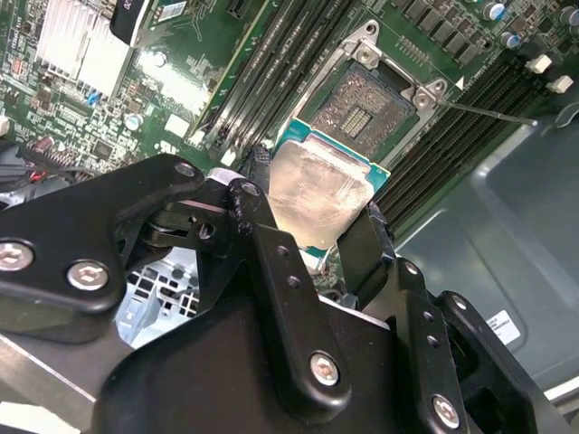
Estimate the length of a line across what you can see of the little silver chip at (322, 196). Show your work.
Physical span: about 4.1 cm
Edge pixels: (271, 165), (356, 217)
Apparent span = sqrt((356 - 271)^2 + (217 - 165)^2) = 100 px
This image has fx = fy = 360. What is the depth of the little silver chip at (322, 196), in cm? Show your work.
Depth = focal length * physical span / apparent span = 360 * 4.1 / 100 = 14.8 cm
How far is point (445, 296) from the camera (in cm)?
11.1
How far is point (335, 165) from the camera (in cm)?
13.6
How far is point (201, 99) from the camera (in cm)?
22.5
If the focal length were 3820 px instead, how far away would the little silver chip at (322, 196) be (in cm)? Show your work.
Depth = focal length * physical span / apparent span = 3820 * 4.1 / 100 = 156.6 cm
